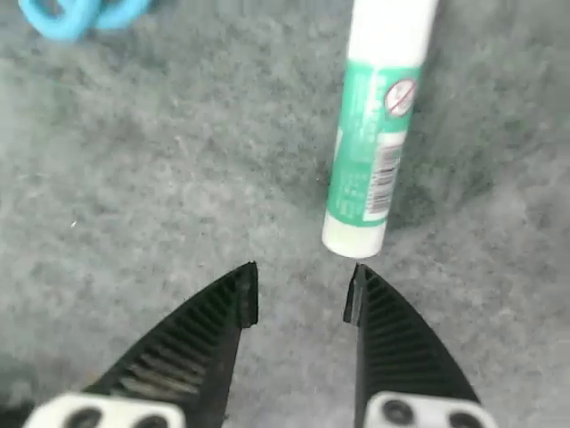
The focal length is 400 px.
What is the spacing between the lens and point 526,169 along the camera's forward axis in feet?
0.421

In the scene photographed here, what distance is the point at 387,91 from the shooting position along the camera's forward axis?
4.09 inches

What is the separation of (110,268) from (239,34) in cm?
10.4

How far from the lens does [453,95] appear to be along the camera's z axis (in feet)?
0.393

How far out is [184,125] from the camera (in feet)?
0.428

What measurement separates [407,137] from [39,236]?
0.142 m

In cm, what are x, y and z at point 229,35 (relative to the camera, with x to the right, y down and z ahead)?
(-1.9, -5.2, 11.7)

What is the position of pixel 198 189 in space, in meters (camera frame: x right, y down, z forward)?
(-0.034, -0.009, 0.141)

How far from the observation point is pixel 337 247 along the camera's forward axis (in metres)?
0.132

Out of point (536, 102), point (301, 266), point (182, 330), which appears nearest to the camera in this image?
point (182, 330)

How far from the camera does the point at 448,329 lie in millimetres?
162

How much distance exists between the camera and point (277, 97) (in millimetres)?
124

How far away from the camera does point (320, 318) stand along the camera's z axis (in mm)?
165

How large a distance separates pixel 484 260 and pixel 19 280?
0.185m

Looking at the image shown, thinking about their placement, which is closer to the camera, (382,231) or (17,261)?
(382,231)

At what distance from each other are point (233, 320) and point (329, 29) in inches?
3.35

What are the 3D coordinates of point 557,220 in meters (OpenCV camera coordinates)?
(0.089, 0.002, 0.136)

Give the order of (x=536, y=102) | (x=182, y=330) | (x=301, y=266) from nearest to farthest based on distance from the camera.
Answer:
(x=182, y=330) → (x=536, y=102) → (x=301, y=266)

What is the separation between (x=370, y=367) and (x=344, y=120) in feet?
0.215

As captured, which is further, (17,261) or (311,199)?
(17,261)

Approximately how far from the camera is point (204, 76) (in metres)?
0.123

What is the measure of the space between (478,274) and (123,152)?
13.3 cm

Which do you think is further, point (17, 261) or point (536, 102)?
point (17, 261)
